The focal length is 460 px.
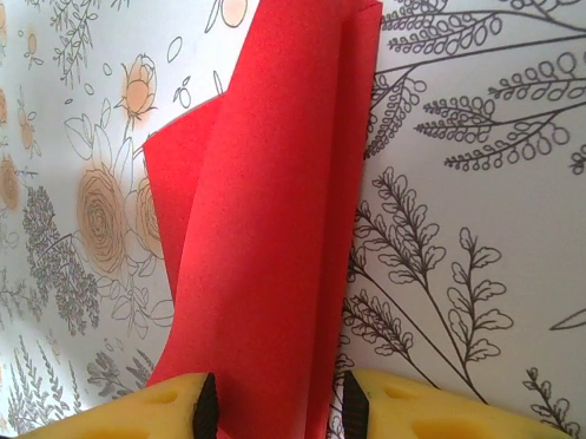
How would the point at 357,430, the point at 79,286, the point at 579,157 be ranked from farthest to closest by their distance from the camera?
the point at 79,286 > the point at 357,430 > the point at 579,157

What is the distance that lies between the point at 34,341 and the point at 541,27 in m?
0.263

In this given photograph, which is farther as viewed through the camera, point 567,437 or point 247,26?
point 247,26

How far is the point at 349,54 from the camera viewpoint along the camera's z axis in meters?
0.085

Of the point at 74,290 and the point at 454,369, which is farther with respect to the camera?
the point at 74,290

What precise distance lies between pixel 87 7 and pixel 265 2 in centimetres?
10.5

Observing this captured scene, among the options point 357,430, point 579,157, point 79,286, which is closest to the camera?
point 579,157

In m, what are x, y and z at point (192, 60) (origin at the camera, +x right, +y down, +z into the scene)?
(-0.026, -0.042, 0.120)

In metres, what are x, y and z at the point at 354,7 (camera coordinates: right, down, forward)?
(0.011, -0.039, 0.084)

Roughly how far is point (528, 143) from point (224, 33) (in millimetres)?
74

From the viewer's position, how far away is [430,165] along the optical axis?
8.0cm

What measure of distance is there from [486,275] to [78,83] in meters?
0.155

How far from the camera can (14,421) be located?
0.291 meters

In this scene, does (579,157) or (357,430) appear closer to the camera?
(579,157)

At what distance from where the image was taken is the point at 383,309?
90 millimetres

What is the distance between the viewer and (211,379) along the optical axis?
0.087 meters

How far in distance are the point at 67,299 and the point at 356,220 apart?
161 mm

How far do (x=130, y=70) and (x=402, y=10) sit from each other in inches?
3.69

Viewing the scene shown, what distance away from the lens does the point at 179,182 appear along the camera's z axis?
4.93 inches

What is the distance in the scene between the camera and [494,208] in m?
0.074

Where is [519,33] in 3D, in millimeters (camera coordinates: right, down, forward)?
(33, -27, 68)

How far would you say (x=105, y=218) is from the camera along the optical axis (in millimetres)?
166

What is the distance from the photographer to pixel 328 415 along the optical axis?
0.102m
